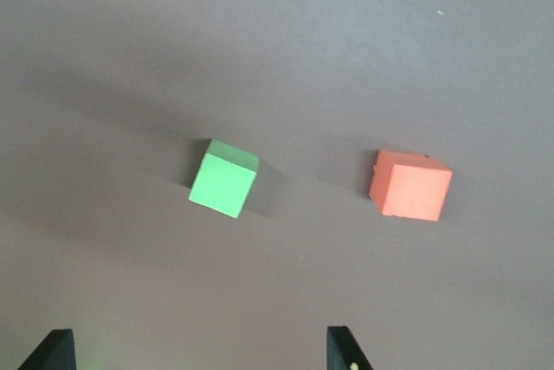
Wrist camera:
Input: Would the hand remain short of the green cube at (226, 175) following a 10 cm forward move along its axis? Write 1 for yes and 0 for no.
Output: 1
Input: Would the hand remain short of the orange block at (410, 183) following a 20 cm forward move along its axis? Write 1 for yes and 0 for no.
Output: 1
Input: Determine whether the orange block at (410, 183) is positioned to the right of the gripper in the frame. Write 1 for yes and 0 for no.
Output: 1
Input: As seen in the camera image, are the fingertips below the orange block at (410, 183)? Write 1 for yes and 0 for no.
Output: 1
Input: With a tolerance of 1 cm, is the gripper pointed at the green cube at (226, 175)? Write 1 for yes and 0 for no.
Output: 0
